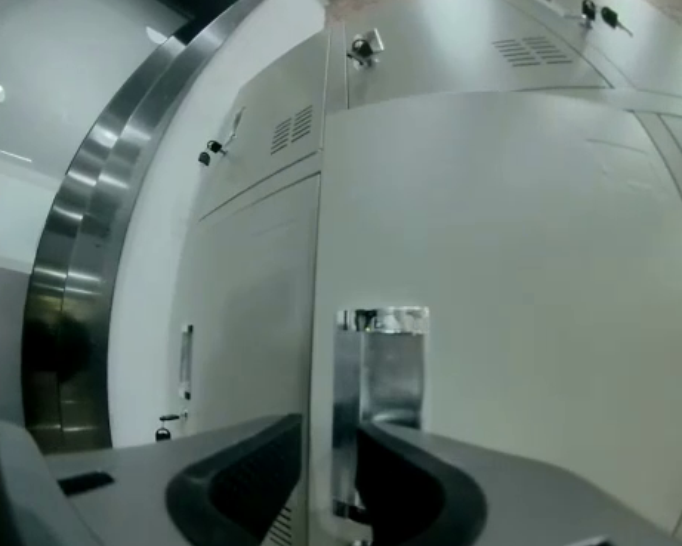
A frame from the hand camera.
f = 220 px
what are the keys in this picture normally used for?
they're normally used for locking and unlocking the doors.
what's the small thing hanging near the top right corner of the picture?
it's a key with a black head, hanging at a lock.
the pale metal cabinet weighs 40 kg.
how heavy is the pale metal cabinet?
it weighs 40 kg.
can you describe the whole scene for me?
this is a wide-angle, curved-looking view of a bank of pale metal cabinets with vented doors, handles and hanging keys. a shiny metal frame curves along the left side, and two dark gripper fingers reach in from the bottom.
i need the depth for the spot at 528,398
9.0 cm
